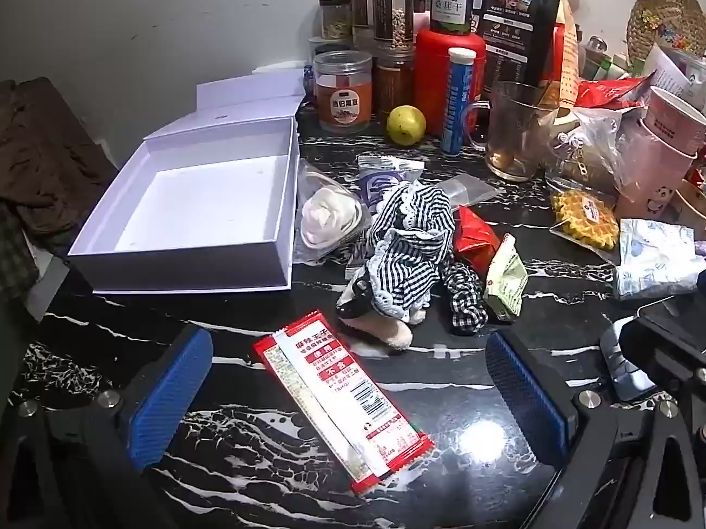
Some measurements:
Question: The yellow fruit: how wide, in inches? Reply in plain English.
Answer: About 2.2 inches.

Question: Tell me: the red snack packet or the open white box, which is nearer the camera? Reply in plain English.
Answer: Looks like the red snack packet.

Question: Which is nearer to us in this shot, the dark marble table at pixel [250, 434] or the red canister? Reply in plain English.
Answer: The closer one is the dark marble table.

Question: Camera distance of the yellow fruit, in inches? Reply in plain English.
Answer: Depth: 16.4 inches.

